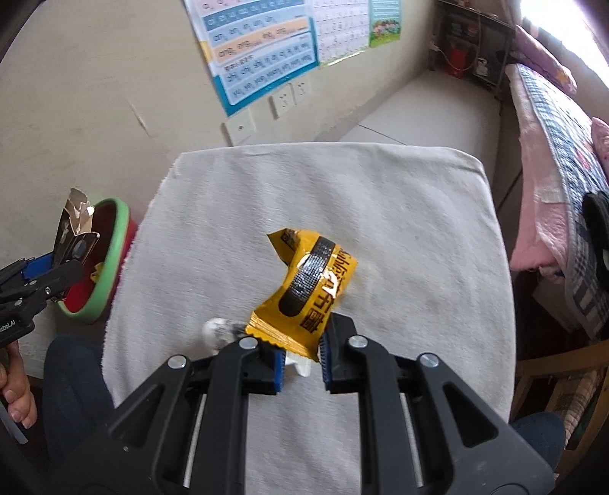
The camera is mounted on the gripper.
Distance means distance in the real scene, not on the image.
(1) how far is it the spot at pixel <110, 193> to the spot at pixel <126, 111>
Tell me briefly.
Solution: About 18.6 cm, straight-line.
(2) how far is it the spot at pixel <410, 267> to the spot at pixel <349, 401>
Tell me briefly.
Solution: About 15.4 cm, straight-line.
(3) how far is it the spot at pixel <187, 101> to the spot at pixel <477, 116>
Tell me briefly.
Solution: About 161.9 cm, straight-line.
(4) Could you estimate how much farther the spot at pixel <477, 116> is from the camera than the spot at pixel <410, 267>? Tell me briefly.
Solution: Something like 81.6 cm.
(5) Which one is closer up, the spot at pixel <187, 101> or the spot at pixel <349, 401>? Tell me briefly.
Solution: Going with the spot at pixel <349, 401>.
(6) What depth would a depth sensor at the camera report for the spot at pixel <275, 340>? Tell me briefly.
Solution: It's 8.0 cm away.
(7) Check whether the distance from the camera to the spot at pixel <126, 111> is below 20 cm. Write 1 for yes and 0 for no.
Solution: 0
